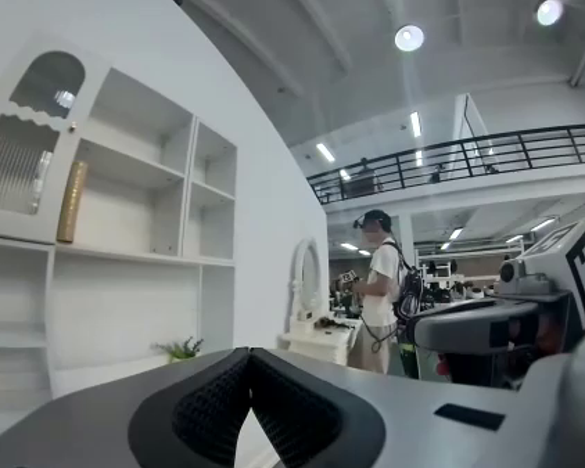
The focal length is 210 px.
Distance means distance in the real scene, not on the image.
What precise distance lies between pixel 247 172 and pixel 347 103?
11.777ft

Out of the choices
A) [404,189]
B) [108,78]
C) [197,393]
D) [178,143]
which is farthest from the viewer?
[404,189]

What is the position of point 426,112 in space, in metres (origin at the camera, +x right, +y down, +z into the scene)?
(2.821, -2.462, 3.796)

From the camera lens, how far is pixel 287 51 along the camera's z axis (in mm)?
3024

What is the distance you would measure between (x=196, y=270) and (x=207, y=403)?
1084 mm

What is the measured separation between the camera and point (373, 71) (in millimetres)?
3263

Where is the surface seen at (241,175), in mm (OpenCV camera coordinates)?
(-338, -410, 1385)

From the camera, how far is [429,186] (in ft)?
12.540

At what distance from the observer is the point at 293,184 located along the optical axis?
6.908 feet

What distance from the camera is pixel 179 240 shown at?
67.7 centimetres

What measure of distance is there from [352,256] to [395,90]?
3.921 m

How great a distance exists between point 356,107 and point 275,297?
13.620 feet

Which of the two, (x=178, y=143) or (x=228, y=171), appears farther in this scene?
(x=228, y=171)

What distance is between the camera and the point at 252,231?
1.398 meters

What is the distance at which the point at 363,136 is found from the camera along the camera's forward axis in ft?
14.427

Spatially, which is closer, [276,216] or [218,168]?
[218,168]

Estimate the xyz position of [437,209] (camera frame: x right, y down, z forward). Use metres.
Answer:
(2.726, -0.465, 3.691)

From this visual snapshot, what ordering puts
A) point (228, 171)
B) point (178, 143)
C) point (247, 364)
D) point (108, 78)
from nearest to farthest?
point (247, 364) < point (108, 78) < point (178, 143) < point (228, 171)

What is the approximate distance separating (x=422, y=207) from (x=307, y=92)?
10.160 feet

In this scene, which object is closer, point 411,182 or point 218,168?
point 218,168

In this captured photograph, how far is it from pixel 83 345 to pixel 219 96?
65.88 inches

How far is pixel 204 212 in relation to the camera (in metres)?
1.067

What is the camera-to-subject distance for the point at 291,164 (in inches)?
85.32
